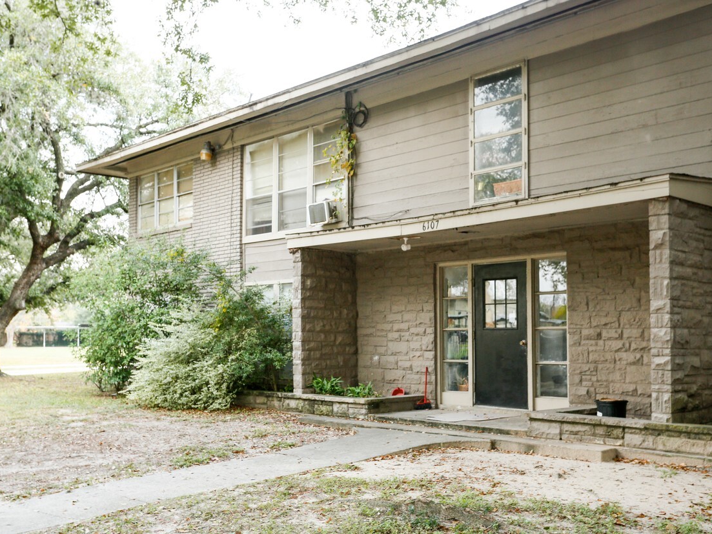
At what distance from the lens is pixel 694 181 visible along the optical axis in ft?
24.2

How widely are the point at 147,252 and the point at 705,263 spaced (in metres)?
10.2

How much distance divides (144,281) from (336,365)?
4374 mm

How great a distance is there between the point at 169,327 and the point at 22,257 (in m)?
13.6

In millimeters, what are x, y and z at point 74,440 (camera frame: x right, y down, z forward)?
(-3482, 2148, 8697)

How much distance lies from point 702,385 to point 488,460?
2.40 meters

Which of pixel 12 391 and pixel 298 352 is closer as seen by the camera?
pixel 298 352

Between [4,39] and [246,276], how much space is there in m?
10.4

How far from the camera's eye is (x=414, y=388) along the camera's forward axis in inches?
436

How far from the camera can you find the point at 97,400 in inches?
527

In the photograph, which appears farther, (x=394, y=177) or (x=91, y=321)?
(x=91, y=321)

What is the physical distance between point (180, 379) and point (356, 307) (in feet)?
10.5

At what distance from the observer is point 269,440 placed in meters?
8.55

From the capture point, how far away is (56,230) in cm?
2057

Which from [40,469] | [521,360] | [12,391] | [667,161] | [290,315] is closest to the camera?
[40,469]

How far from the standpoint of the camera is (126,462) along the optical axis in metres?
7.26

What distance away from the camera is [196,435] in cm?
896

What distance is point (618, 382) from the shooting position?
8.65 metres

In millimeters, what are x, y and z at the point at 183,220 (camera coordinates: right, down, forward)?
(-3783, -1016, 15383)

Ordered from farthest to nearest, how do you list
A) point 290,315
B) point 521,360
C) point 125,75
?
point 125,75, point 290,315, point 521,360

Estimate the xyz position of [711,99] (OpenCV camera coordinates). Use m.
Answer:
(3.97, -1.87, 7.88)

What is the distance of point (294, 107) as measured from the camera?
41.6ft
